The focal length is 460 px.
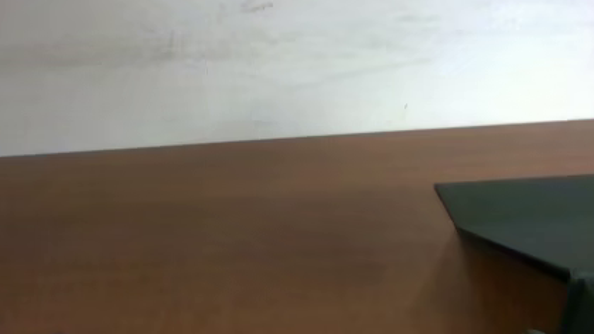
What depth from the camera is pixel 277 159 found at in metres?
0.572

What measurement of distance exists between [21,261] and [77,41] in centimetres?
27.9

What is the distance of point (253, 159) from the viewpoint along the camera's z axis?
0.575 metres

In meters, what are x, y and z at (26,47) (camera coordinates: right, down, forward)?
(-0.326, -0.143, 0.558)

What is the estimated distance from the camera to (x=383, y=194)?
483 mm

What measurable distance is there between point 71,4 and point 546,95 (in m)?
0.605

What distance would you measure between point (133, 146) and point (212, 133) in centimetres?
10.9

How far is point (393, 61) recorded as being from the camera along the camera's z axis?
23.12 inches

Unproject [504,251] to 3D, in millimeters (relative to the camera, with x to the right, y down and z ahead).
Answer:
(152, 62, 332)

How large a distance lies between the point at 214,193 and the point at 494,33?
1.291 ft

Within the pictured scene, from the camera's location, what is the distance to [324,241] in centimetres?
41.5

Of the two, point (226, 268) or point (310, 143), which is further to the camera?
point (310, 143)

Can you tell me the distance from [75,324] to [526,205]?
1.361 ft

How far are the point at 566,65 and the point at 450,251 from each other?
0.360m

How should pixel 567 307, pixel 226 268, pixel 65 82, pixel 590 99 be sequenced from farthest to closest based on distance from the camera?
pixel 590 99 > pixel 65 82 > pixel 226 268 > pixel 567 307

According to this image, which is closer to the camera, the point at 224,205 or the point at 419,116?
the point at 224,205

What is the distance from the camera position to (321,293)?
1.159ft

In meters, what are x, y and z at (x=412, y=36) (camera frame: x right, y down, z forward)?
(0.142, -0.160, 0.574)

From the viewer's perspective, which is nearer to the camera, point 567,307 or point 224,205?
point 567,307

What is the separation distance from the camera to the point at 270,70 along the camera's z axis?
585 millimetres

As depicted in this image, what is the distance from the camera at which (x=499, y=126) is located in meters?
0.629

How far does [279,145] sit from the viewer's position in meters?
0.607

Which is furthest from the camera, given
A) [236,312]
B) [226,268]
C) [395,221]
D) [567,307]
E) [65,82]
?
[65,82]
